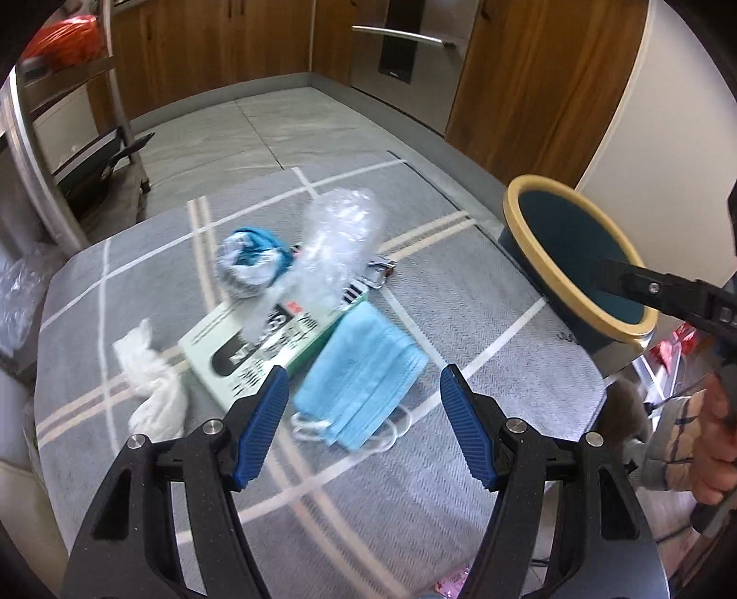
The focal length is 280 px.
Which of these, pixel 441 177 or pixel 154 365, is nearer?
pixel 154 365

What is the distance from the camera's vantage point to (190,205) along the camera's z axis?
10.22 inches

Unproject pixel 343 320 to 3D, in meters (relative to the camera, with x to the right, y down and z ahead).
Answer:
(-0.012, 0.011, 0.164)

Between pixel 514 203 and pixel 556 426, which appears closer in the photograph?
pixel 556 426

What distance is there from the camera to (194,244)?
0.755ft

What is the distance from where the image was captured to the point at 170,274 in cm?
20.9

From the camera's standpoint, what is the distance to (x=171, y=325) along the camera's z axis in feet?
0.603

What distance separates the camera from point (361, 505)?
0.439 feet

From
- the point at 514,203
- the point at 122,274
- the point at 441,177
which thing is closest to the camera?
the point at 122,274

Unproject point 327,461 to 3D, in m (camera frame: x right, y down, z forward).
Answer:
(-0.022, 0.094, 0.148)

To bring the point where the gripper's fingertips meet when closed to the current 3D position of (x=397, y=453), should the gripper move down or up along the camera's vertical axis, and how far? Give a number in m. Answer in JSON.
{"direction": "down", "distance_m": 0.056}

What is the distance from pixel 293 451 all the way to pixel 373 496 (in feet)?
0.179

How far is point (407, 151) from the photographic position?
0.828m

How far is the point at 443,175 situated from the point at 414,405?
0.770m

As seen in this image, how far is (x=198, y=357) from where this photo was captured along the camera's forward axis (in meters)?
0.157

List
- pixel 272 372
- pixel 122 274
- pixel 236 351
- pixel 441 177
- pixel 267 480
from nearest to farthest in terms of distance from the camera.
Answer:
pixel 272 372 < pixel 267 480 < pixel 236 351 < pixel 122 274 < pixel 441 177

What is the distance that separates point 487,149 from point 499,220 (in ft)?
0.624

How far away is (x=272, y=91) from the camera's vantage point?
3.809 feet

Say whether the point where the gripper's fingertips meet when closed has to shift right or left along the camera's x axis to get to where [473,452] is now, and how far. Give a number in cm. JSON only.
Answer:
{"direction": "right", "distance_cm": 3.4}

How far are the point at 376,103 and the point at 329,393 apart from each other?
1089 millimetres

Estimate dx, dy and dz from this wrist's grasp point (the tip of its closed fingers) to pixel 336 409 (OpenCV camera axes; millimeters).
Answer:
(-16, 27, 26)

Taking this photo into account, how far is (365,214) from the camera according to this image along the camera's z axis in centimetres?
17.9

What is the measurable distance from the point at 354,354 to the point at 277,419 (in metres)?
0.068

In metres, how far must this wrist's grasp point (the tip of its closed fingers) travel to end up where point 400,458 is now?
0.067

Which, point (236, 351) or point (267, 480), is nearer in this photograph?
point (267, 480)

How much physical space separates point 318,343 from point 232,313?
0.205ft

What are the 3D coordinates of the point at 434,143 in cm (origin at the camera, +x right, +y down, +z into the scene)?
(21.2, -48.4, 75.5)
